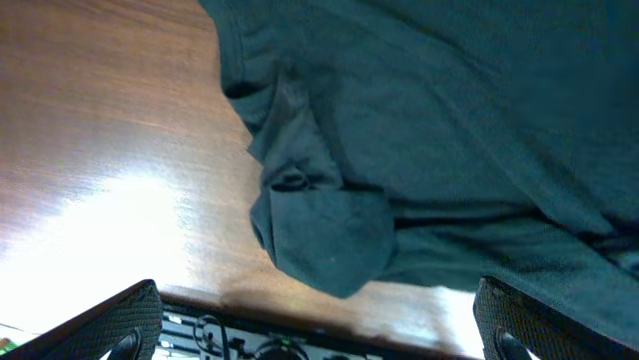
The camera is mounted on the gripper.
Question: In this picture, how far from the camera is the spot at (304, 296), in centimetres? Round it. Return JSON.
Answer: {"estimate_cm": 40}

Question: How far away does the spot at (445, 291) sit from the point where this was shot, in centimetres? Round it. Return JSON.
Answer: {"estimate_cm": 38}

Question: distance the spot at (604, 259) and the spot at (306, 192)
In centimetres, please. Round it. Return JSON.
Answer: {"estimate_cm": 34}

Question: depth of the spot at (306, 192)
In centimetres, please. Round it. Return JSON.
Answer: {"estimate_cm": 35}

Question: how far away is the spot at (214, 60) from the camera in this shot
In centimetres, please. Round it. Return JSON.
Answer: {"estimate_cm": 33}

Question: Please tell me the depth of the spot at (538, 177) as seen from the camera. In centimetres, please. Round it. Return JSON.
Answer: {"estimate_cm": 34}

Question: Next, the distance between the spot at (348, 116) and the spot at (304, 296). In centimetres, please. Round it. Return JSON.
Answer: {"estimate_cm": 22}

